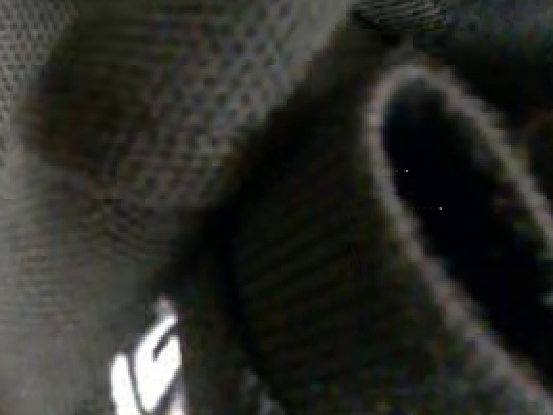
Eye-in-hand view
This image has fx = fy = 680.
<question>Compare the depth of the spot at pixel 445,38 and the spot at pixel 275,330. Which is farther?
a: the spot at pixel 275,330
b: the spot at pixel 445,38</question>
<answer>b: the spot at pixel 445,38</answer>
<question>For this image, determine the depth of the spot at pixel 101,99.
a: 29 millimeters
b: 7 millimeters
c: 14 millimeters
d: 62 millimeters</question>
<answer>d: 62 millimeters</answer>
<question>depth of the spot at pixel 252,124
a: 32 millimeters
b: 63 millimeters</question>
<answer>b: 63 millimeters</answer>
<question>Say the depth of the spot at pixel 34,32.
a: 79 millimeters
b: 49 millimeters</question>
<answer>a: 79 millimeters</answer>
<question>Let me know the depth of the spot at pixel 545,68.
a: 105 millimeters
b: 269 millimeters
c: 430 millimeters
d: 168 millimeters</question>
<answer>a: 105 millimeters</answer>
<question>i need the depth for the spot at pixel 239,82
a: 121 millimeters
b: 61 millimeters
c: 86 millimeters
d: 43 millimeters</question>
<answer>b: 61 millimeters</answer>
